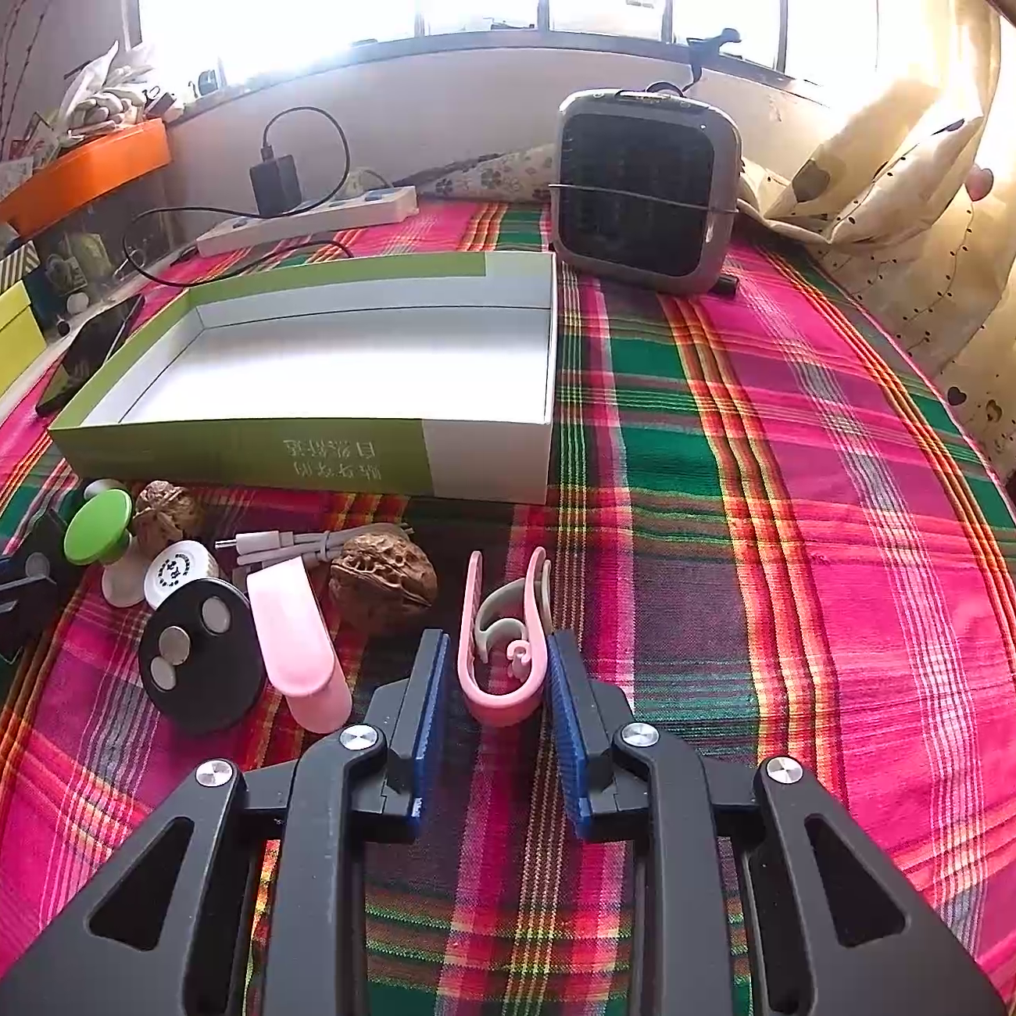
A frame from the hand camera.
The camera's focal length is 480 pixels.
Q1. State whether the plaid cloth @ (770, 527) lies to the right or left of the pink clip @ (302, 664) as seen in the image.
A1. Right.

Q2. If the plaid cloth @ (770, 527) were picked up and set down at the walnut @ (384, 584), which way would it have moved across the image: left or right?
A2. Left.

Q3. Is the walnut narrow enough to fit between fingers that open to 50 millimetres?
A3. Yes.

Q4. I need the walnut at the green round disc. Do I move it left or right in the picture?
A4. Left.

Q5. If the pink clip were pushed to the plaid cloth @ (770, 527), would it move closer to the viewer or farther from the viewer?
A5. Farther.

